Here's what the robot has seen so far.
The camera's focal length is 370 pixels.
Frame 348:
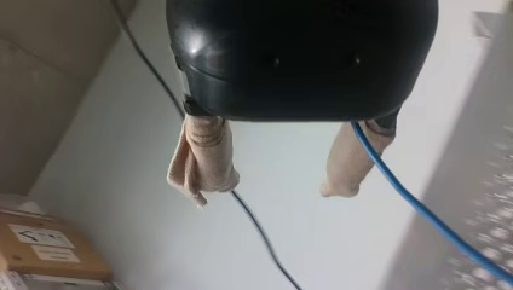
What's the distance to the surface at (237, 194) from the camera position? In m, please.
roughly 1.38 m

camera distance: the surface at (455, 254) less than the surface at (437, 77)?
yes

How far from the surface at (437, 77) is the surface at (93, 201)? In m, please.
roughly 1.56 m

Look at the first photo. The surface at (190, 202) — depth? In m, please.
roughly 1.46 m

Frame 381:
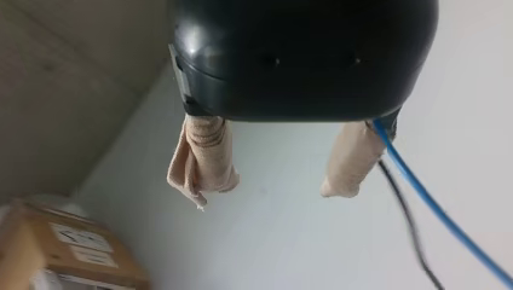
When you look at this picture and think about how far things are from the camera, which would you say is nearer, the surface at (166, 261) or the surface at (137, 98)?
the surface at (166, 261)

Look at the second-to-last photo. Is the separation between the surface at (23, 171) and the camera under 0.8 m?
no

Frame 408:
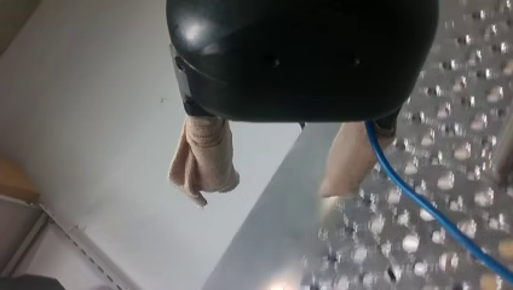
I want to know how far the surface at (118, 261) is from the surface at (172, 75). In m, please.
roughly 0.66 m

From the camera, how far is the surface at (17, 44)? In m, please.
roughly 1.88 m

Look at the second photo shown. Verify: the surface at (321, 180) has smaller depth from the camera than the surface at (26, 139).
yes

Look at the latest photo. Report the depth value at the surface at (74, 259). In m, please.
roughly 1.19 m

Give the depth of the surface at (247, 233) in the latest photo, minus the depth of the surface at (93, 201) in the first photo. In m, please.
-1.54 m

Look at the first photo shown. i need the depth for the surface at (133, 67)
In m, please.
roughly 2.04 m

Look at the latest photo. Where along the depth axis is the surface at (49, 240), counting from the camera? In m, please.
roughly 1.27 m

